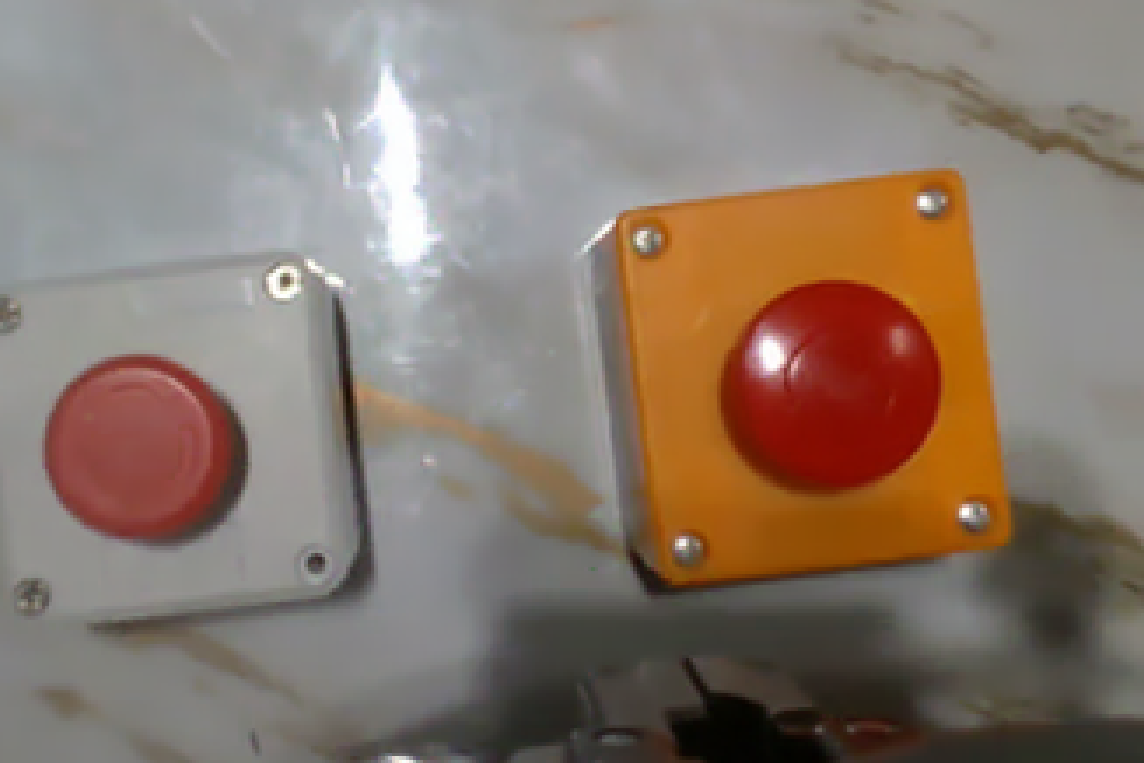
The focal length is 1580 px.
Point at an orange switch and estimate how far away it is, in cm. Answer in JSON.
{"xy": [785, 299], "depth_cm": 30.5}
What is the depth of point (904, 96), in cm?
38.9
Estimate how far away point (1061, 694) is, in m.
0.39
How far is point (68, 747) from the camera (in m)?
0.39
